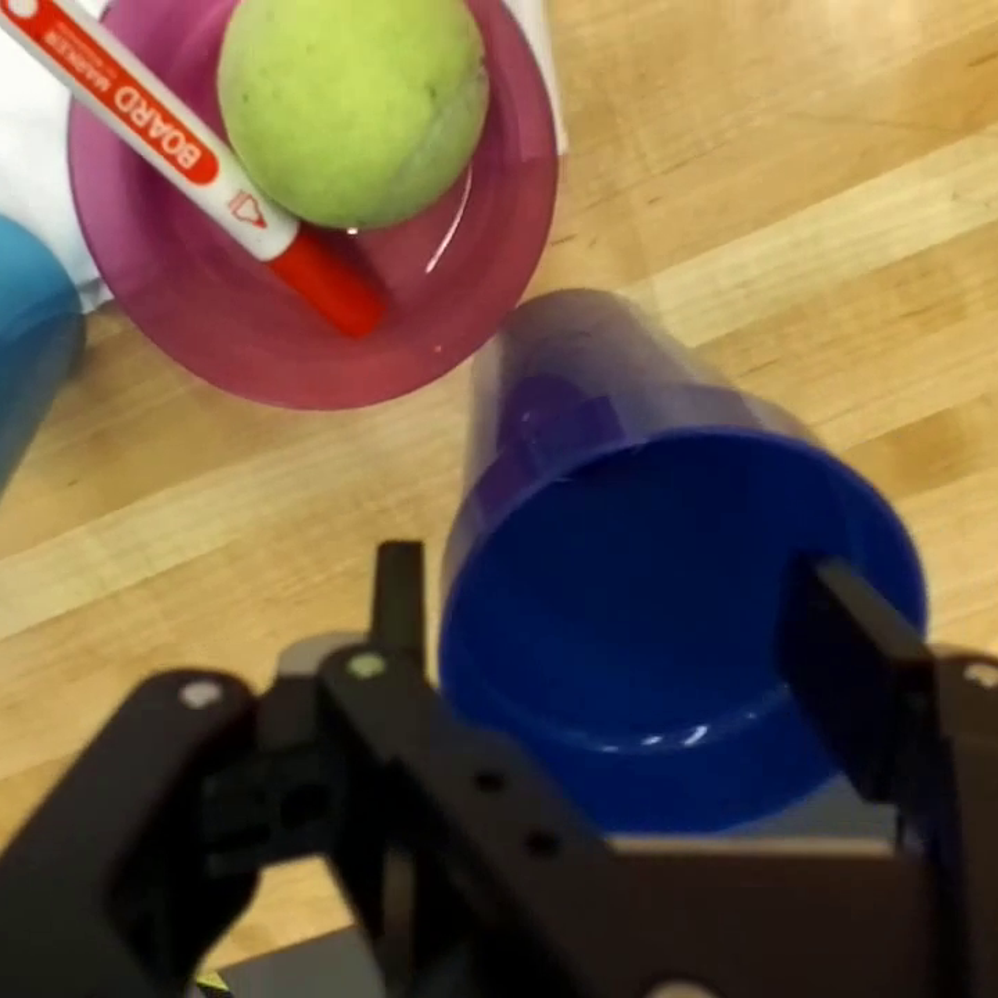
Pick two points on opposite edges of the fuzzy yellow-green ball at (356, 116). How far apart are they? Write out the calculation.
True size: about 6.0 cm
Edges: (222, 116), (484, 116)
Size in pixels = 484 - 222 = 262 px
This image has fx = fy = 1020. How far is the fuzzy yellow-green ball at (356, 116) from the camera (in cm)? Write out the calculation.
Distance = focal length * true size / size in pixels = 1020 * 6.0 / 262 = 23.4 cm
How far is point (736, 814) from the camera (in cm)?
19.9
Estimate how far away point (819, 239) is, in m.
0.30
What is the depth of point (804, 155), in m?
0.29
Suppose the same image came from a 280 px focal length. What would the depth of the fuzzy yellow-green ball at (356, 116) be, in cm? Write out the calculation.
Distance = focal length * true size / size in pixels = 280 * 6.0 / 262 = 6.4 cm
